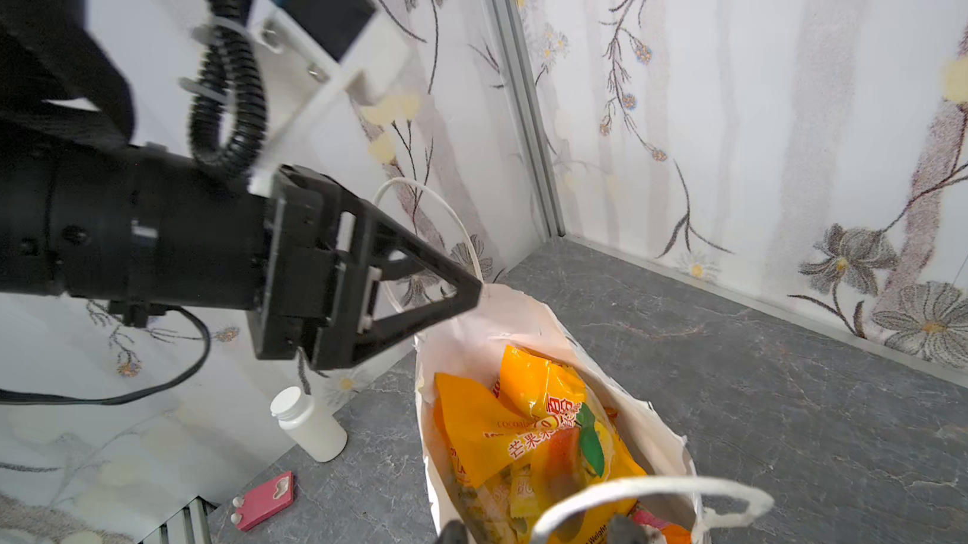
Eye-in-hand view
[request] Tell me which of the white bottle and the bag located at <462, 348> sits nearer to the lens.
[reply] the bag
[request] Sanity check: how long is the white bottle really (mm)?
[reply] 113 mm
